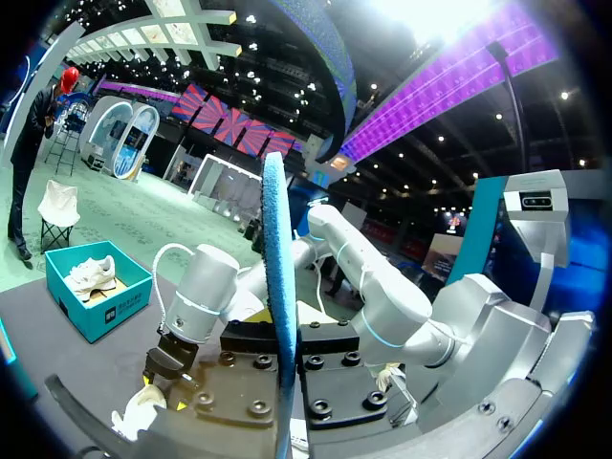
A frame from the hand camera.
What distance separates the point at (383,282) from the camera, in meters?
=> Approx. 0.348 meters
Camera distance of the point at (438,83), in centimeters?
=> Approx. 245.8 centimeters
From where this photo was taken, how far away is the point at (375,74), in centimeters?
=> Approx. 354.5 centimeters
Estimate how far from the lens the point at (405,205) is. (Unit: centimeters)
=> Approx. 694.6 centimeters
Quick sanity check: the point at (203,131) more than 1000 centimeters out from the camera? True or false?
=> False
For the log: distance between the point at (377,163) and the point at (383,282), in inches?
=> Approx. 289.3 inches
